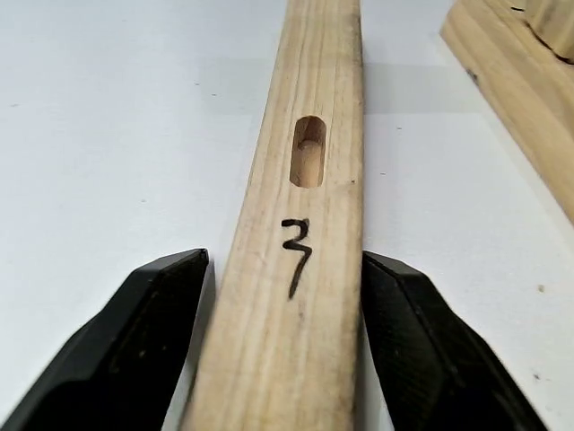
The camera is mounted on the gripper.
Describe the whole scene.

A long piece of pale wood with a rounded slot and a handwritten black mark lies on a white surface, between two black gripper fingers. Part of another wooden piece can be seen in the upper right corner.

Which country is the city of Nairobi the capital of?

Kenya

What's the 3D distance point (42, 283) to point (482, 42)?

approx. 25.0cm

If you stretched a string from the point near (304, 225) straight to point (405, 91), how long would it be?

approx. 12.6cm

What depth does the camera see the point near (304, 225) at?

approx. 8.3cm

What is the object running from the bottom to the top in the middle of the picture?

A light wooden bar

